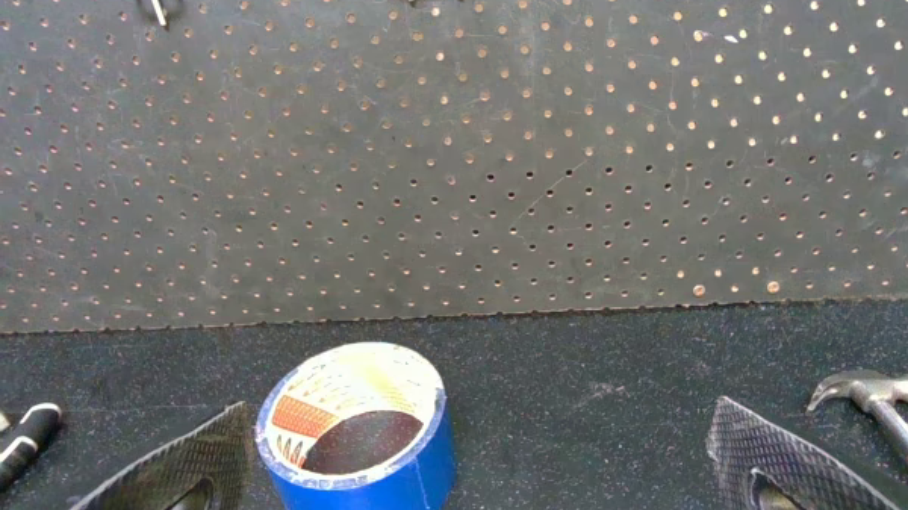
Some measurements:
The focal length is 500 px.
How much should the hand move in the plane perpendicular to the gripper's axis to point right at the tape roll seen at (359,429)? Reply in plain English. Just 7.7 centimetres left and 16.3 centimetres down.
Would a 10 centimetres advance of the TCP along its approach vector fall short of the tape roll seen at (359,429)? Yes.
